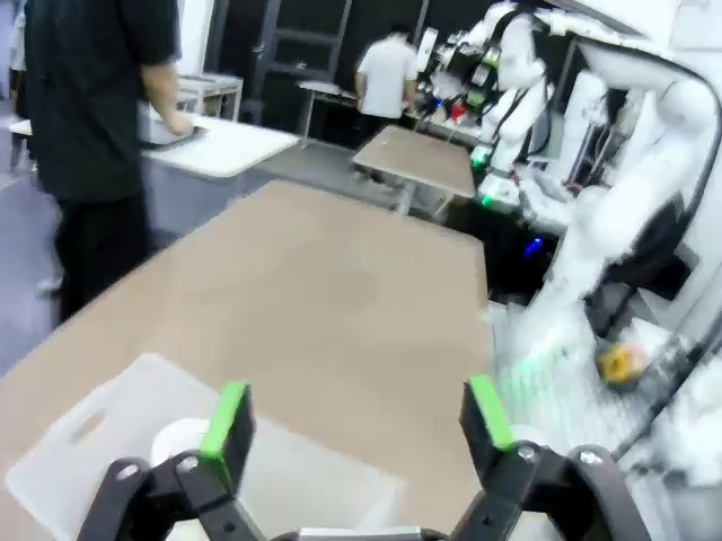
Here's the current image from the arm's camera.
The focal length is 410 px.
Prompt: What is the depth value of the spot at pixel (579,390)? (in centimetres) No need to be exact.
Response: 83 centimetres

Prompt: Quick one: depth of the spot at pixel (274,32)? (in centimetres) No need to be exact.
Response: 423 centimetres

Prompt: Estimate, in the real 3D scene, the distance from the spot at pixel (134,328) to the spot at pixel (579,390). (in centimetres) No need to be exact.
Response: 91 centimetres

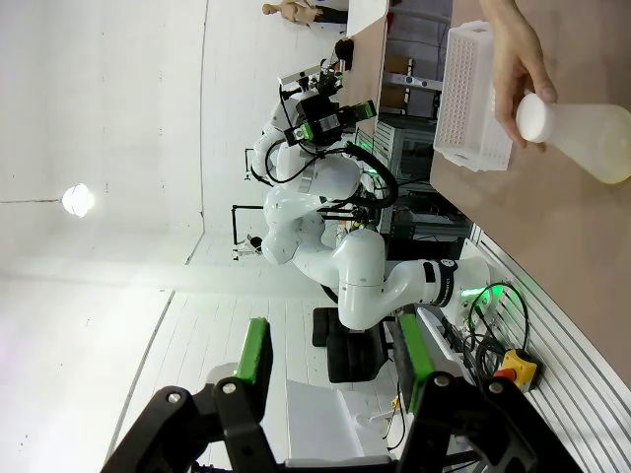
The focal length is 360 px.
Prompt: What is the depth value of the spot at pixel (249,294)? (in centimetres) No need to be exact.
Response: 349 centimetres

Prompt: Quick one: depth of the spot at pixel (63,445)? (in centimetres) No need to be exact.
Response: 157 centimetres

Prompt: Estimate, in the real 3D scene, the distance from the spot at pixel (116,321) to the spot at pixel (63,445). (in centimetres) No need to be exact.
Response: 132 centimetres

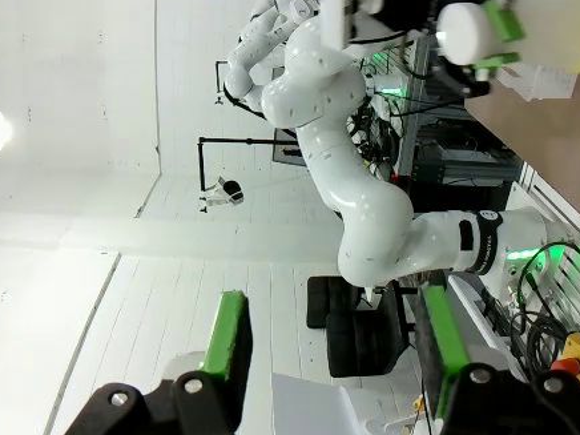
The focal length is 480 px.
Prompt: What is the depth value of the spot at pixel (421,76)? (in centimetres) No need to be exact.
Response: 176 centimetres

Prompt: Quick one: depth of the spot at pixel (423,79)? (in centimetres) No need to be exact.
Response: 178 centimetres

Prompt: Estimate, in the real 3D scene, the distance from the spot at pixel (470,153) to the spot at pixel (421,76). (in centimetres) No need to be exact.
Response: 64 centimetres

